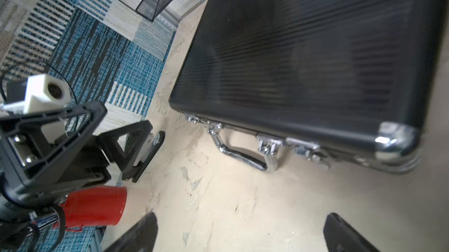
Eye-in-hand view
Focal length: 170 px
Measured along the approach axis, the fingertips are short of the chrome corner cap at pixel 398,137 by 1.0 centimeters.
Horizontally, the chrome corner cap at pixel 398,137 is offset from the gripper to the right.
